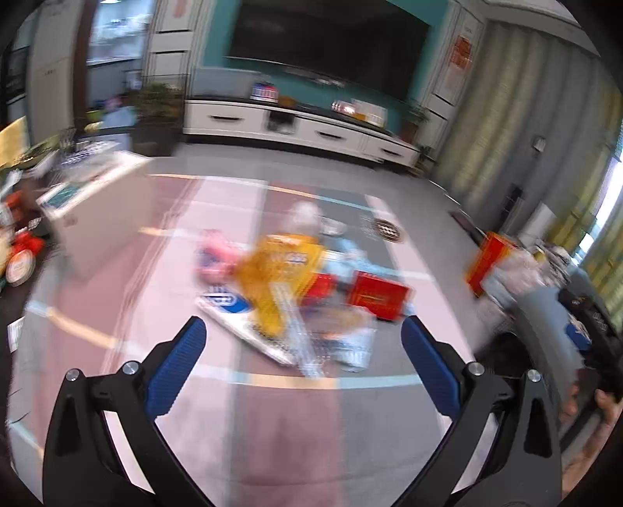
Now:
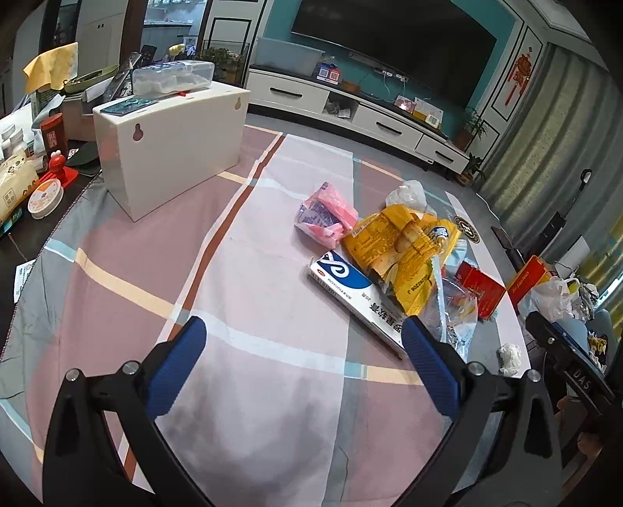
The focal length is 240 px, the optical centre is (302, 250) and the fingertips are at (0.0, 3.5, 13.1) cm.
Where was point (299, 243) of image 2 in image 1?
[197, 280]
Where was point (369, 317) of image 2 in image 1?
[249, 335]
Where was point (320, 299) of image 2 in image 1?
[209, 325]
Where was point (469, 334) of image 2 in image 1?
[360, 339]
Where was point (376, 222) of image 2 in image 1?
[259, 254]
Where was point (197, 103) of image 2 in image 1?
[107, 186]
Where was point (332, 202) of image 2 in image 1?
[217, 246]
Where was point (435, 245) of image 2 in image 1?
[281, 276]
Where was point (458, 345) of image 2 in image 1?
[352, 351]
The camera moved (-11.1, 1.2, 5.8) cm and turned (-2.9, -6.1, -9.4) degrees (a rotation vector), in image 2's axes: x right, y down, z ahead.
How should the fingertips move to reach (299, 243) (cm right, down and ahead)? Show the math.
Same point in image 1: (197, 280)
Lens distortion: too large to triangulate
Depth by eye ≈ 26.5 cm
Right of the camera = (x - centre x) × depth / focal length = (299 - 302) × 26.5 / 240 = -0.3 cm
Down from the camera = (y - centre y) × depth / focal length = (243 - 250) × 26.5 / 240 = -0.8 cm
From the fingertips = (right, down, depth) - fingertips = (-0.3, -0.8, 26.5) - (0.0, 3.5, 13.1) = (-0.3, -4.3, 13.4) cm
Would closing now pinch that exact spot? no
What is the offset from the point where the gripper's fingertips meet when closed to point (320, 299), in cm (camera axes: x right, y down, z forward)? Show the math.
Same point in image 1: (209, 325)
Lens distortion: too large to triangulate
Depth by eye ≈ 22.6 cm
Right of the camera = (x - centre x) × depth / focal length = (320 - 302) × 22.6 / 240 = 1.7 cm
Down from the camera = (y - centre y) × depth / focal length = (299 - 250) × 22.6 / 240 = 4.6 cm
From the fingertips = (right, down, depth) - fingertips = (1.7, 4.6, 22.6) - (0.0, 3.5, 13.1) = (1.7, 1.1, 9.5) cm
Would closing now pinch that exact spot? no
